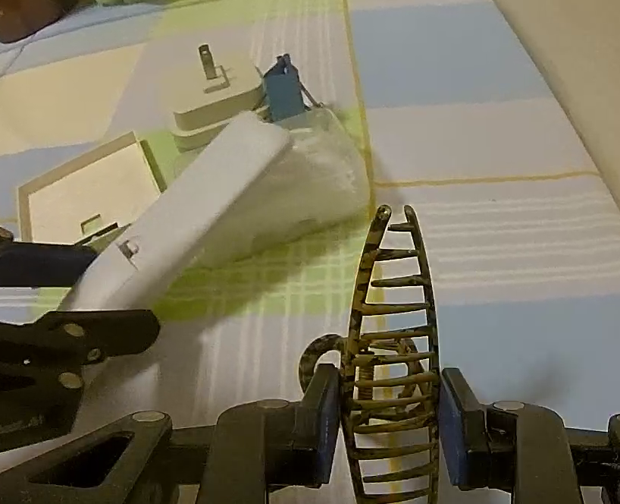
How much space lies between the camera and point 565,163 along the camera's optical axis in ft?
0.872

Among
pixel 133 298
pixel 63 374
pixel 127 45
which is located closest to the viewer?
pixel 63 374

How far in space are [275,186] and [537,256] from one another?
115 millimetres

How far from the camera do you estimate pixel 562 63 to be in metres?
0.297

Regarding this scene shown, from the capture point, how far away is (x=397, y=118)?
31.3cm

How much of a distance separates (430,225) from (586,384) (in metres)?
0.101

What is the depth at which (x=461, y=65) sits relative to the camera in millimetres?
343

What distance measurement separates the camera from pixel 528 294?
0.218 m

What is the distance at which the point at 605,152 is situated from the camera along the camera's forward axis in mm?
256

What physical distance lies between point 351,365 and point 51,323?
0.342 ft

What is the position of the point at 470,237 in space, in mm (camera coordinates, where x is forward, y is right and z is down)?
(244, 70, -6)

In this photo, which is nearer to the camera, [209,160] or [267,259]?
[209,160]

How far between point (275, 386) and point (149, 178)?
156 mm

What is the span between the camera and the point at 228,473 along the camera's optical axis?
74 mm

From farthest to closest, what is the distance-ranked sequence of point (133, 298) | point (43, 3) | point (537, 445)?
point (43, 3) → point (133, 298) → point (537, 445)

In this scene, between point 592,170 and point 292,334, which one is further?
point 592,170

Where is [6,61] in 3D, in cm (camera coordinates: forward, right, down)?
(50.1, -31.7, -18.9)

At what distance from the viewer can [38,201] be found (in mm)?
318

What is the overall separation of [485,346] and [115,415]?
0.483 ft

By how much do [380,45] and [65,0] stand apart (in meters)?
0.393

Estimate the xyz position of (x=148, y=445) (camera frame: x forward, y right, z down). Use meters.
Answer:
(0.081, -0.025, 0.029)

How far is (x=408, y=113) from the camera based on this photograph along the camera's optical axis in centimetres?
31.4

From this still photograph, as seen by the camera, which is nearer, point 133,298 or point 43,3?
point 133,298
